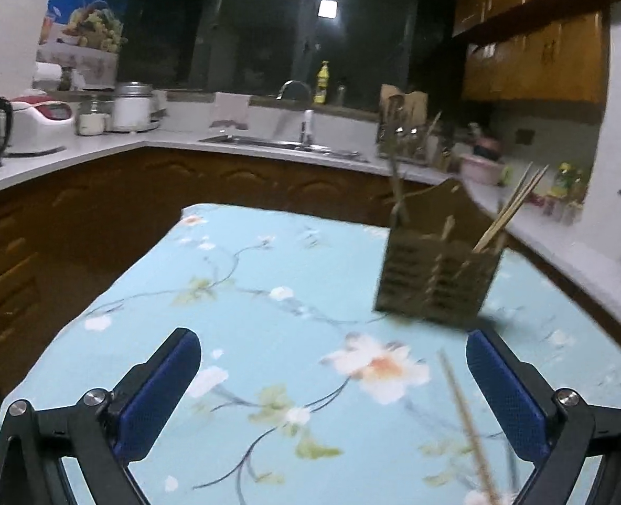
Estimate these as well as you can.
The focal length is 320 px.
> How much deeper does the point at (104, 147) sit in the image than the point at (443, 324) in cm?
69.5 centimeters
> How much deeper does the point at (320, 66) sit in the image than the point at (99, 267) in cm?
63.6 centimeters
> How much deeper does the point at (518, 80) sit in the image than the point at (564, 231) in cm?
27.4 centimeters
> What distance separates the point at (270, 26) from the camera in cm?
172.4 centimeters
